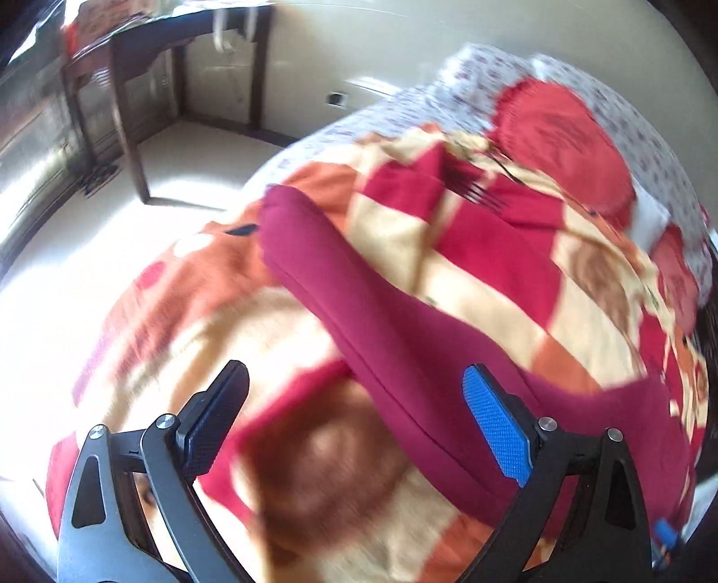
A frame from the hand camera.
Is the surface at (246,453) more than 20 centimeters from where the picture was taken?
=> No.
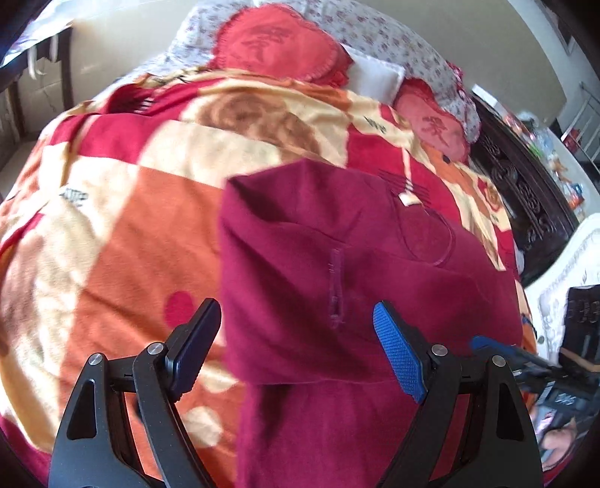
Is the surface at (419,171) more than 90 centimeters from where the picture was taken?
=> No.
